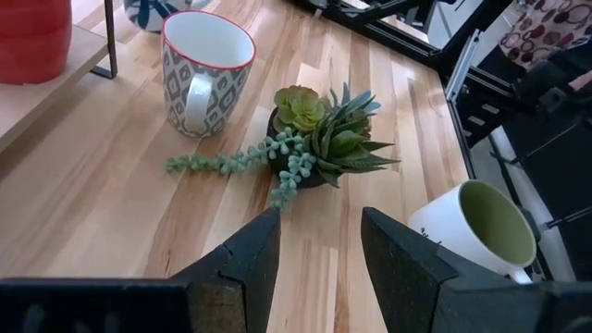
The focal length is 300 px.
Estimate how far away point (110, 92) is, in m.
0.323
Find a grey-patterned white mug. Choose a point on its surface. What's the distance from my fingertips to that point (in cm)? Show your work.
Where the fingertips would meet: at (325, 221), depth ≈ 11.0 cm
Grey-patterned white mug: at (208, 46), depth ≈ 30.8 cm
Forward = object depth - fingertip depth = 30.8 - 11.0 = 19.8 cm
Right of the fingertips ≈ -10.3 cm
Down from the fingertips ≈ -14.6 cm
Straight-line distance = √(forward² + right² + down²) = √(19.8² + (-10.3)² + (-14.6)²) = 26.7 cm
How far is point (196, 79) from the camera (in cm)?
25.0
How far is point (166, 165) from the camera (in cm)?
29.9
